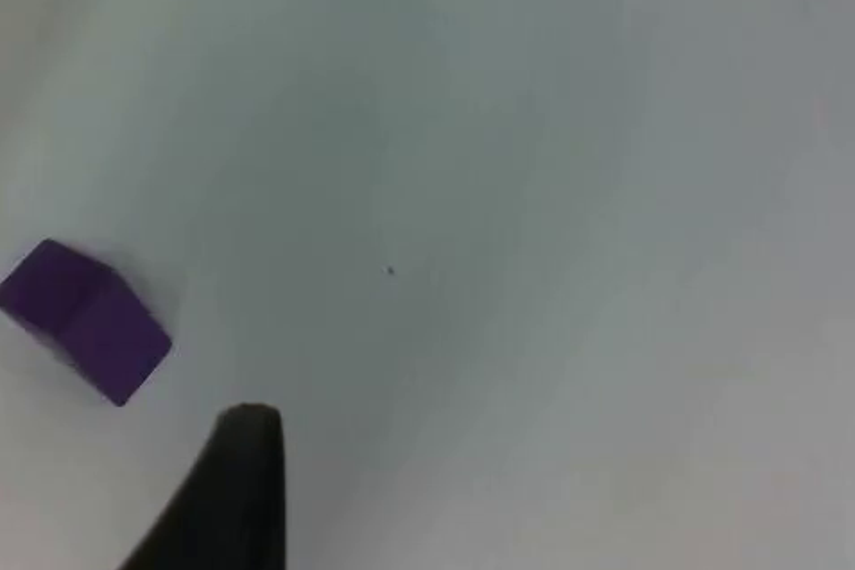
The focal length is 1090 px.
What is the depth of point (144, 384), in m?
0.377
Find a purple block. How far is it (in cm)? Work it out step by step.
Pixel: (63, 294)
Opposite edges: (24, 262), (152, 369)
Apparent size = √((152 − 24)² + (369 − 262)²) = 167 px
Actual size ≈ 5.7 cm
Depth = focal length × actual size / apparent size = 1090 × 5.7 / 167 = 37.2 cm
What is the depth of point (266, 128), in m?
0.423
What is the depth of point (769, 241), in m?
0.463
